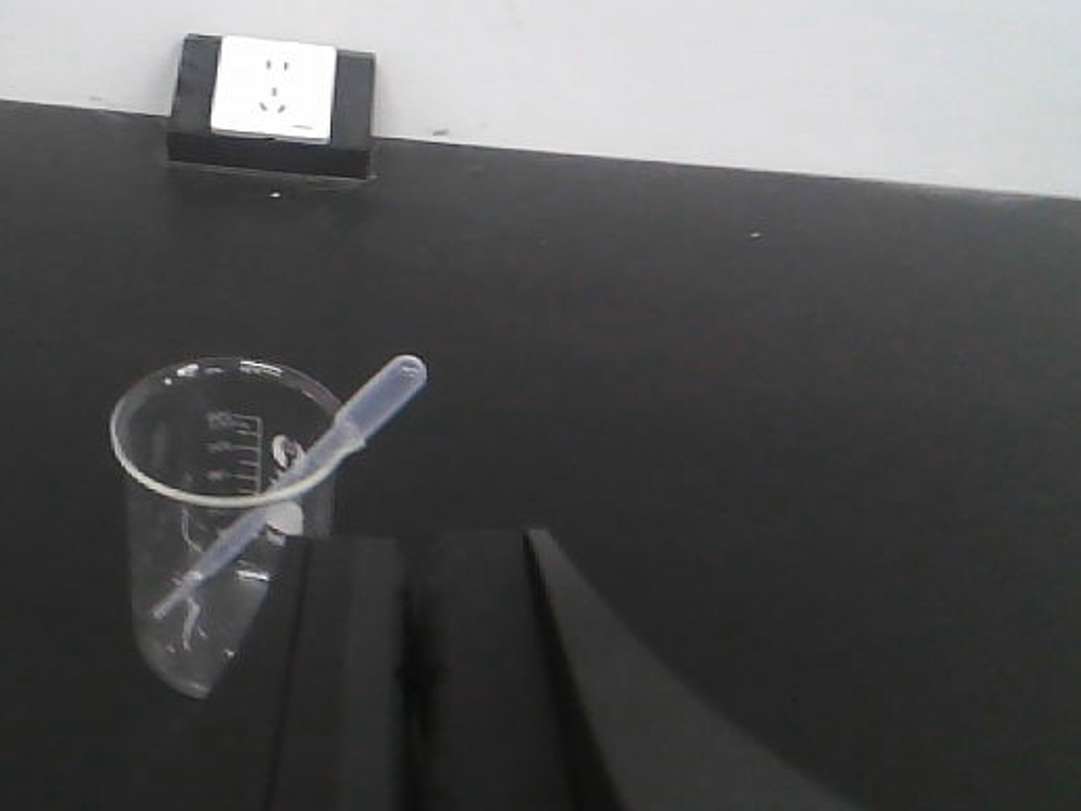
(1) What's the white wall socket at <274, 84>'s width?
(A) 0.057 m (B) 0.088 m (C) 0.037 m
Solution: (B)
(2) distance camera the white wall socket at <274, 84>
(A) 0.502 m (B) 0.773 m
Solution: (B)
